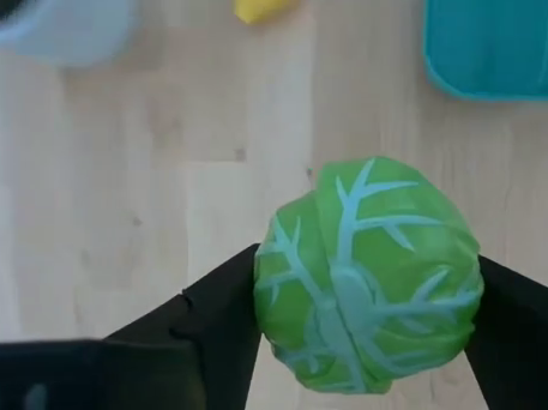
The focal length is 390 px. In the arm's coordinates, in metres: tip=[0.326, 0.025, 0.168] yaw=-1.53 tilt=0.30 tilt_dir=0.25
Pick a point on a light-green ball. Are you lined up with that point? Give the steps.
Light-green ball: pixel (365, 276)
Going straight down, the gripper lands at: (361, 266)
Offset right in the picture ≈ -0.001 m
Offset up in the picture ≈ 0.006 m (as if seen from straight overhead; perspective puts the point's pixel below the landing spot)
Picture right, in the arm's axes = (cos(yaw), sin(yaw)) = (cos(-1.53), sin(-1.53)) = (0.041, -0.999)
Picture up, in the arm's axes = (-sin(yaw), cos(yaw)) = (0.999, 0.041)
Move = offset right × picture right + offset up × picture up = -0.001 × (0.041, -0.999) + 0.006 × (0.999, 0.041) = (0.006, 0.001) m
Goal = tip + move = (0.326, 0.025) + (0.006, 0.001) = (0.332, 0.026) m
Length of the move = √(0.006² + 0.001²) = 0.006 m
Lined up (within 0.02 m)? 0.006 < 0.02, so yes
